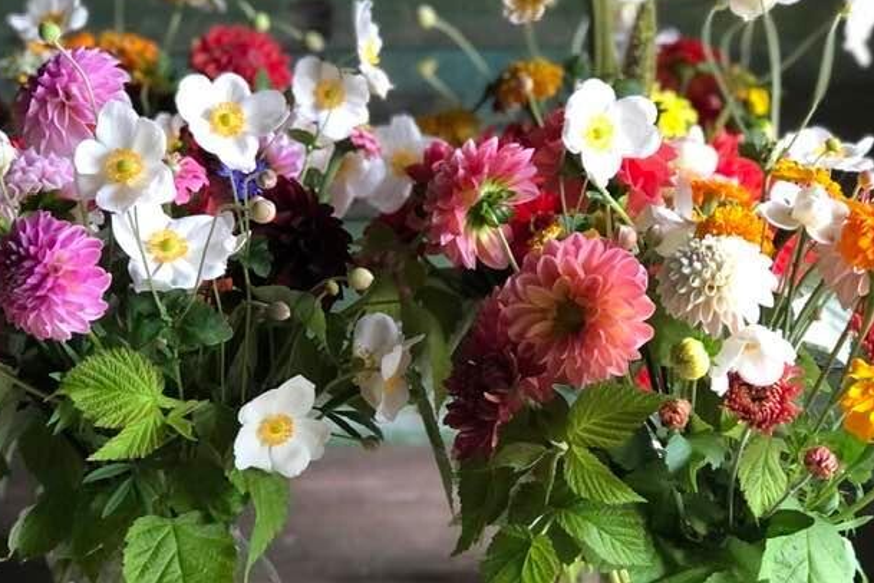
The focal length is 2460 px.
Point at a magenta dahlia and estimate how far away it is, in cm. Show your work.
Pixel: (50, 277)
Edge pixels: (30, 213), (69, 336)
Span in the image = sqrt((69 - 30)**2 + (336 - 213)**2) = 129 px
Actual span ~ 5.8 cm
Depth = focal length * actual span / span in the image = 2460 * 5.8 / 129 = 110.6 cm
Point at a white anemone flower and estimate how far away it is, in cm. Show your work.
Pixel: (174, 247)
Edge pixels: (116, 241), (238, 250)
Span in the image = sqrt((238 - 116)**2 + (250 - 241)**2) = 122 px
Actual span ~ 5.7 cm
Depth = focal length * actual span / span in the image = 2460 * 5.7 / 122 = 114.9 cm
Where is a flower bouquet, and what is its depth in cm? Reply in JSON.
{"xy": [705, 375], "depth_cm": 112.6}
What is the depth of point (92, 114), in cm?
114.0
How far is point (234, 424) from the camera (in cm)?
118.2
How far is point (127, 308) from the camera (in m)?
1.20
